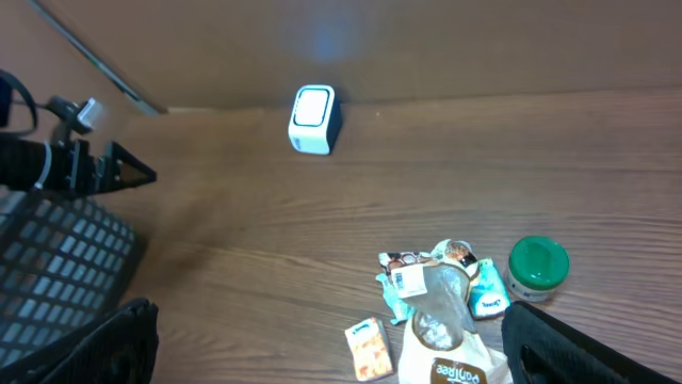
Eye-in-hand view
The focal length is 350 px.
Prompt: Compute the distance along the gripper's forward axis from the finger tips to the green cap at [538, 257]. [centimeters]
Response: 29 cm.

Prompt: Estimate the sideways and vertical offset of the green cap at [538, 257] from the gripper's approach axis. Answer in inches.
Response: Right by 10 in and down by 7 in.

